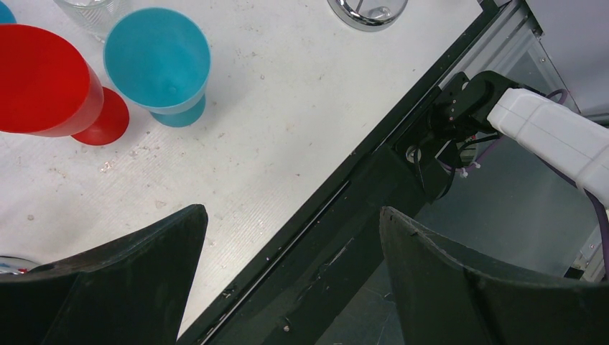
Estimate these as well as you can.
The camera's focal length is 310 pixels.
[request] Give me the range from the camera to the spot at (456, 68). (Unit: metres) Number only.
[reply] 0.56
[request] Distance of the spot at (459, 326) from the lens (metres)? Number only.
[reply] 0.07
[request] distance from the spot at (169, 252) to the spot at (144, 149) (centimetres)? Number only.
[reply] 34
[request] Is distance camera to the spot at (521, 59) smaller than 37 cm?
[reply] no
